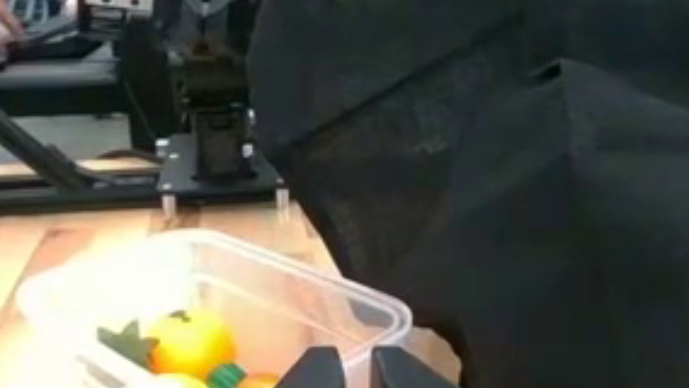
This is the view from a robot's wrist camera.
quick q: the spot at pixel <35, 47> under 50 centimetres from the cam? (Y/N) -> N
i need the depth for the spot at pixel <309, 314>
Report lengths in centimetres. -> 38.6 centimetres
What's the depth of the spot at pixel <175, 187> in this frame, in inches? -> 28.8 inches
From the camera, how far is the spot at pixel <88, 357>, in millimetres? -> 328 millimetres
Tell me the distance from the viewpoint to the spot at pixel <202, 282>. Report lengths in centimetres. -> 44.2 centimetres
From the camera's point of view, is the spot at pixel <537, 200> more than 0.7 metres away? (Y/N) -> N
